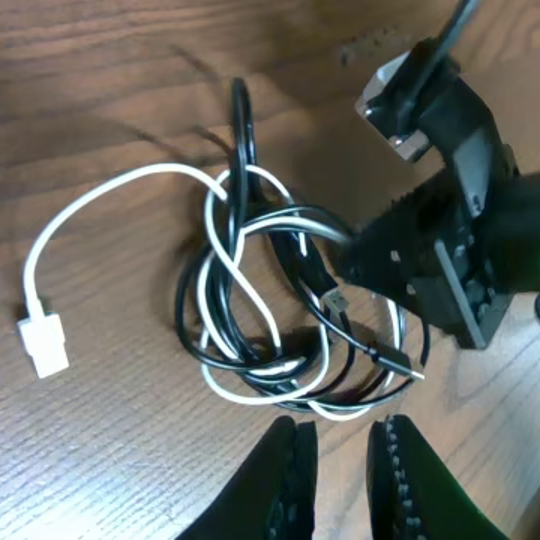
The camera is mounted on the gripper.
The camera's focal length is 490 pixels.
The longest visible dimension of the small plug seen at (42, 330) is 2.5cm.
